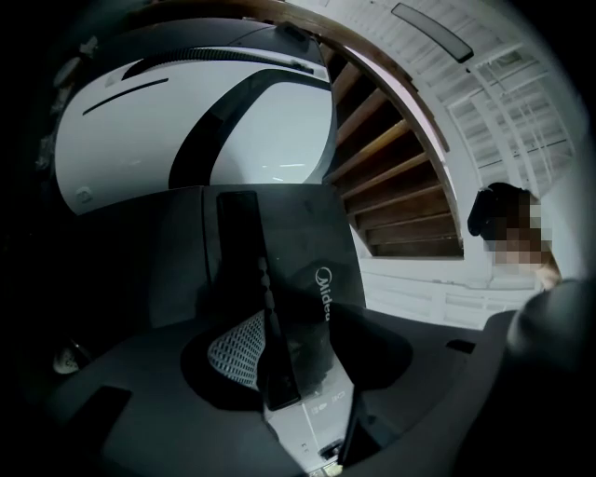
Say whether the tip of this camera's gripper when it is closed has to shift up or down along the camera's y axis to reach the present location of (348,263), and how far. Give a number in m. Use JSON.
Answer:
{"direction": "up", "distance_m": 0.027}

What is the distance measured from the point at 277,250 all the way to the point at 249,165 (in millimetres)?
308

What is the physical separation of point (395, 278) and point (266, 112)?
213.0cm

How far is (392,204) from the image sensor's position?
4.631 ft

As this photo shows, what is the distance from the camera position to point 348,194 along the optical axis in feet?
5.552

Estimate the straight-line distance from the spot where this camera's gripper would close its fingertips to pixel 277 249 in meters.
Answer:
0.047

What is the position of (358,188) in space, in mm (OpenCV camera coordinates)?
(696, -513, 1503)

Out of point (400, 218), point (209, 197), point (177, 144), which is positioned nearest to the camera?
point (209, 197)

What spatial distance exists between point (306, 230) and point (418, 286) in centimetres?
198.5

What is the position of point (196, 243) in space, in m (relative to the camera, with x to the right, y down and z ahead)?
(-0.076, 0.008, 0.093)

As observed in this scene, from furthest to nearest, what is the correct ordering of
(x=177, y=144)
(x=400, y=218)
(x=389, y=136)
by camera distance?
(x=400, y=218) → (x=389, y=136) → (x=177, y=144)

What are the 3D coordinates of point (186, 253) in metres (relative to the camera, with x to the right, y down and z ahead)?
(-0.081, 0.015, 0.088)

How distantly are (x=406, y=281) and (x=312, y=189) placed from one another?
6.654 ft

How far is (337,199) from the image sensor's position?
129 mm

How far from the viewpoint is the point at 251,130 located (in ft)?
0.895

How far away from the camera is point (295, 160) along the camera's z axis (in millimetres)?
375

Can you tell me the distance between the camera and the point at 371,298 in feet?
7.675

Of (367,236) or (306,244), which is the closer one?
(306,244)

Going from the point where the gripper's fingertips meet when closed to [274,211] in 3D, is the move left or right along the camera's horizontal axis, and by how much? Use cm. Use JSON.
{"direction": "left", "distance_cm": 2.6}

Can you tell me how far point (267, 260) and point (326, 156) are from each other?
1.339 ft

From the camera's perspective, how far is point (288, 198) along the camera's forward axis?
116mm

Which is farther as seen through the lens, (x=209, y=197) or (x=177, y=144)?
(x=177, y=144)

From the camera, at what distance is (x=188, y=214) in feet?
0.310

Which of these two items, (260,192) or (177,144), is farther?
(177,144)

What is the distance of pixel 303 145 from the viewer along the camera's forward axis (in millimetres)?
347

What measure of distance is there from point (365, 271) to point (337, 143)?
1.903 m

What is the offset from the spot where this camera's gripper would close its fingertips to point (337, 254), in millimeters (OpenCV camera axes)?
(26, -35, 7)
